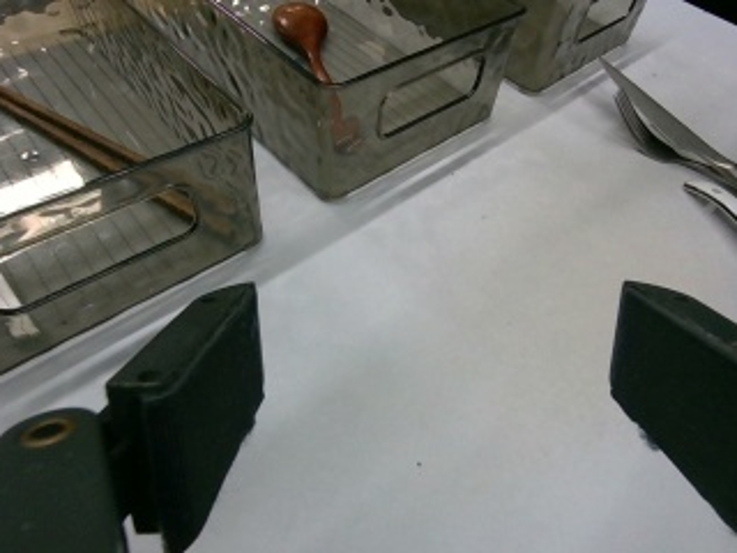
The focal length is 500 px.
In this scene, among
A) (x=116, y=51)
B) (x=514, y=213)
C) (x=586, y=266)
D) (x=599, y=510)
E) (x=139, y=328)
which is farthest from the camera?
(x=116, y=51)

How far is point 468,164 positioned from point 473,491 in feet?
0.660

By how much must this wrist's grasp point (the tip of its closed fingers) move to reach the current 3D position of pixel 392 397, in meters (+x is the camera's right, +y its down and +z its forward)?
(-0.006, 0.047, 0.111)

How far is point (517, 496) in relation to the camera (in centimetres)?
20.0

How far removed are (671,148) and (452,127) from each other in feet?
0.522

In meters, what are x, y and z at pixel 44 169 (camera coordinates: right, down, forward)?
(-0.182, -0.060, 0.290)

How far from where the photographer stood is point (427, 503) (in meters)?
0.196

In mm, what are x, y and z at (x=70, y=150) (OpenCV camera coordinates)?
(-174, -73, 300)

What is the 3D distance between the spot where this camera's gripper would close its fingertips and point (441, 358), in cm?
12.9

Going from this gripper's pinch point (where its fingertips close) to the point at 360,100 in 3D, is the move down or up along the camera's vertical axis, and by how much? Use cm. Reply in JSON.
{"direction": "up", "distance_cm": 9.3}

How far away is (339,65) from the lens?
0.372 m

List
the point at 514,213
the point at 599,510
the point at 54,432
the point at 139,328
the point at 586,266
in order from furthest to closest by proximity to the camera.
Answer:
the point at 514,213, the point at 586,266, the point at 139,328, the point at 599,510, the point at 54,432

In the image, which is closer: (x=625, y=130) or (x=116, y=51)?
(x=116, y=51)

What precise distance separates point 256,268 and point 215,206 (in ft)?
0.140

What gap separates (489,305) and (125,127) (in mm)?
245

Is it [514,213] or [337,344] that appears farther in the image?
[514,213]

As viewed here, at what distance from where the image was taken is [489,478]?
0.203 m

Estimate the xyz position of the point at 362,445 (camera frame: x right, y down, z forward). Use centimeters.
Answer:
(-0.2, 7.1, 20.9)

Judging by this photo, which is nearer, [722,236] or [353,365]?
[353,365]

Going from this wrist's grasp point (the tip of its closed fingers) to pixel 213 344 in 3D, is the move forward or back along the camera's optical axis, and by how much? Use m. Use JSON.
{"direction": "back", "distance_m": 0.035}

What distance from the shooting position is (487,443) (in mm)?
212

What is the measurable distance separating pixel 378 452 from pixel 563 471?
0.079 meters

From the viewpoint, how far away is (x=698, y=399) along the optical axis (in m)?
0.074

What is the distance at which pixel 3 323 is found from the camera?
198mm

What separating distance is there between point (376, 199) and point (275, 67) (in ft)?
0.293

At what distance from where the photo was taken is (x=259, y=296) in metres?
0.250

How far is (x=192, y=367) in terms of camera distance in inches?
2.79
